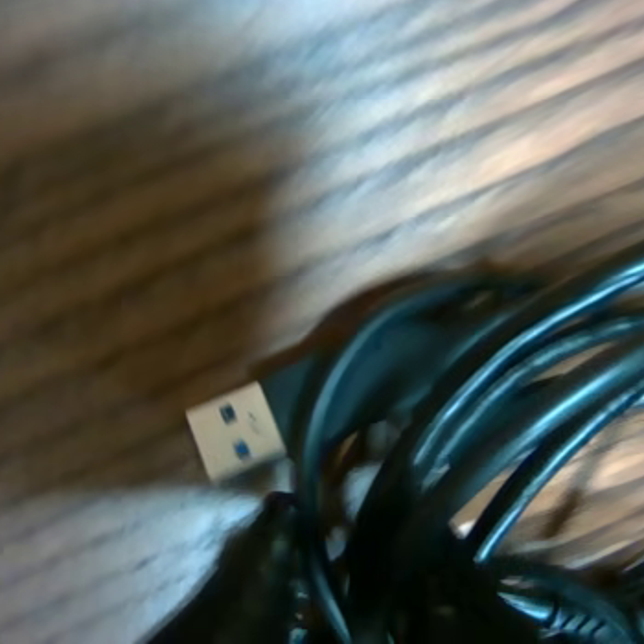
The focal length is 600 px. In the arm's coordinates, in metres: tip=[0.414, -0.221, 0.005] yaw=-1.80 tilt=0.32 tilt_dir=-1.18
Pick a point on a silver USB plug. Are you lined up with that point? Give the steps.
Silver USB plug: pixel (236, 437)
Spot straight below the gripper: (352, 525)
Error right in the image: about -0.017 m
Error up in the image: about 0.012 m
Image right, in the arm's axes = (cos(yaw), sin(yaw)) = (cos(-1.80), sin(-1.80)) = (-0.227, -0.974)
Image up, in the arm's axes = (-sin(yaw), cos(yaw)) = (0.974, -0.227)
Move = error right * image right + error up * image up = -0.017 * (-0.227, -0.974) + 0.012 * (0.974, -0.227) = (0.016, 0.014) m
Goal = tip + move = (0.414, -0.221) + (0.016, 0.014) = (0.430, -0.207) m
Distance to move = sqrt(0.016^2 + 0.014^2) = 0.021 m
Lined up (within 0.02 m)? 0.021 >= 0.02, so no
